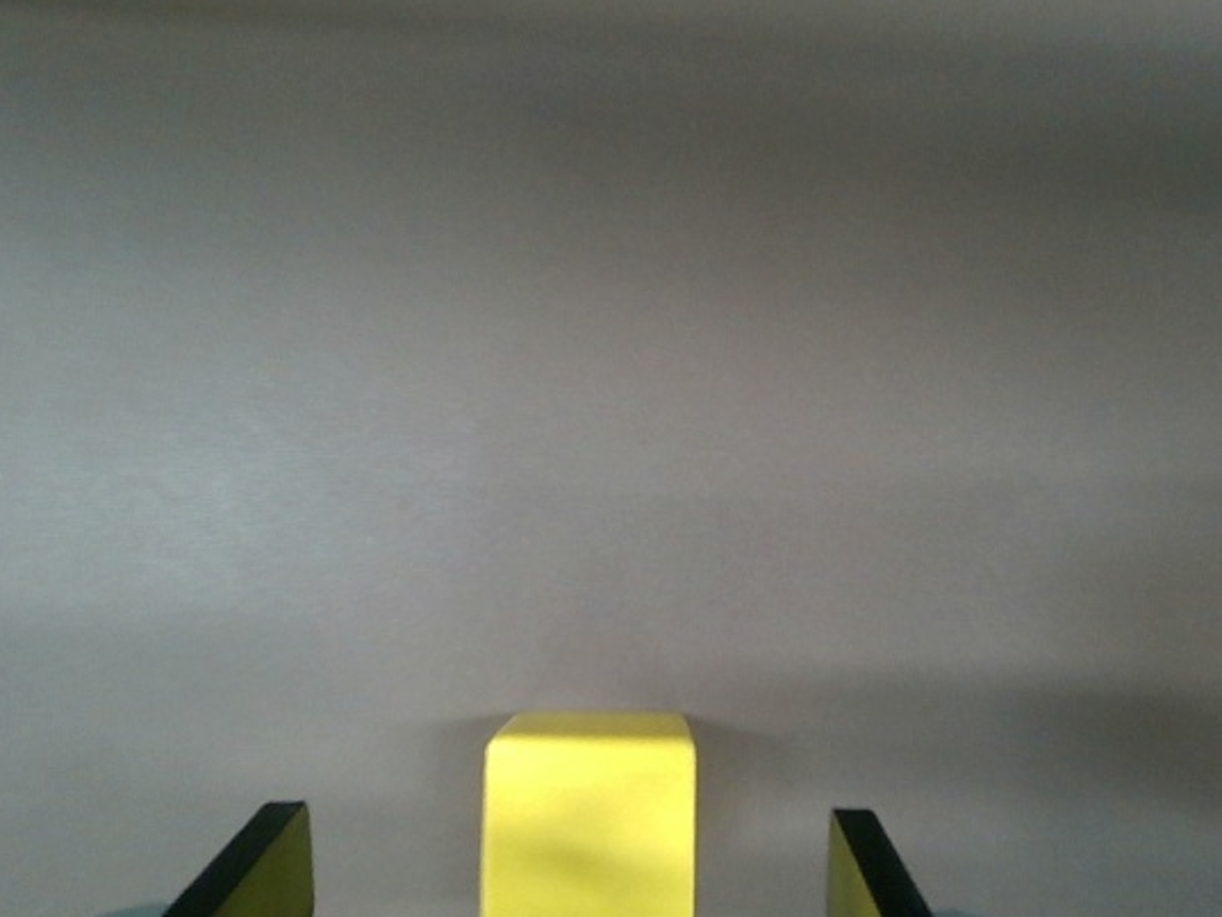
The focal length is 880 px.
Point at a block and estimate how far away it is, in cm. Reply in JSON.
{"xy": [588, 872], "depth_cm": 20.1}
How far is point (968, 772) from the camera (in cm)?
25.5
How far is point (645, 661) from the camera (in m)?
0.259
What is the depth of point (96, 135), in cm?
27.6
